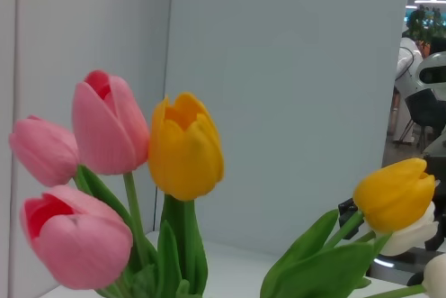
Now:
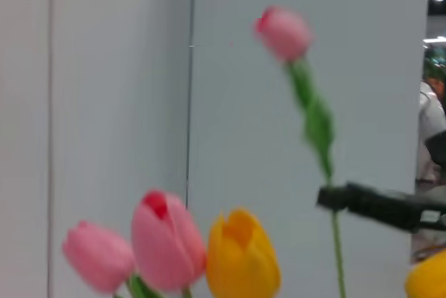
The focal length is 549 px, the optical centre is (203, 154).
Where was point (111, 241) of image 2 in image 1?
[59, 135]
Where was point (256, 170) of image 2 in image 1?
[231, 108]
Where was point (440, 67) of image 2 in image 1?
[428, 29]
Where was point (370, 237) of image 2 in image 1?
[338, 180]
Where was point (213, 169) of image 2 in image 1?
hidden
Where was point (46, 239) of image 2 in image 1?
[8, 156]
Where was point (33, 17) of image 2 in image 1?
out of view
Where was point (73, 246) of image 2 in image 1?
[19, 136]
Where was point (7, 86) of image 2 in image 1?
out of view
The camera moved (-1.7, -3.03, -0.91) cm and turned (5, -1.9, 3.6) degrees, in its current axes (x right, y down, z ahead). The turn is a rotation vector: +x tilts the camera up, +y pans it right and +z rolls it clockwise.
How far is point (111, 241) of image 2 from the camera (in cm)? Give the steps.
Match in image 1: (59, 135)
Lens distortion: small
Corrected for the turn = (59, 135) rotated by (-5, 1.9, -3.6) degrees = (79, 191)
Shift in y = 191 - 241 = -50 px
Pixels from centre = 191 - 154 = 37 px
Depth = (focal length * move down - pixels from centre * move ahead) / shift = (549 * (-3.03) - 37 * (-0.91)) / (-50) = (-1663.47 - (-33.67)) / (-50) = -1629.8 / (-50) = 32.6 cm
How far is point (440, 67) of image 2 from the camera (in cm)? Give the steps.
Match in image 1: (428, 29)
Lens distortion: small
Corrected for the turn = (428, 29) rotated by (-5, 1.9, -3.6) degrees = (439, 63)
Shift in y = 63 - 67 = -4 px, too small to triangulate
Depth ≈ 478.6 cm
